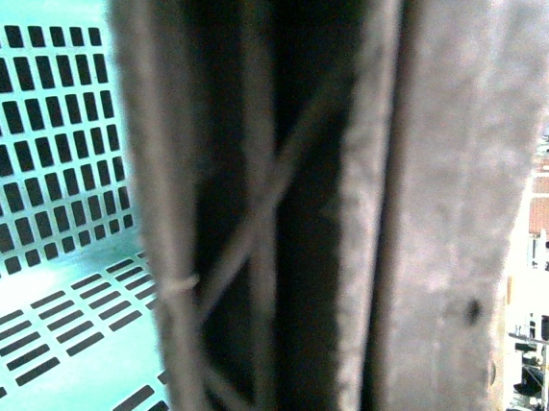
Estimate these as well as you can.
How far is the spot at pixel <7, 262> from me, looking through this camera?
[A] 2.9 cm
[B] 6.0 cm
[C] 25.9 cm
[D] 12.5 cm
C

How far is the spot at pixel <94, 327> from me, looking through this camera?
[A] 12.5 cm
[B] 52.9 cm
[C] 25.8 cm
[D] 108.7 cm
C

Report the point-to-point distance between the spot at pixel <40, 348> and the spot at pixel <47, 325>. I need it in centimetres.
2.1 cm

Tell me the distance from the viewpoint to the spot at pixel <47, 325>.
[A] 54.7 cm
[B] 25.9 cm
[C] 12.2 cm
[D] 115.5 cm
B

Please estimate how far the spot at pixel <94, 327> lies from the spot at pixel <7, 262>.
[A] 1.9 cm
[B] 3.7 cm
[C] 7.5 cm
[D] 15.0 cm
C

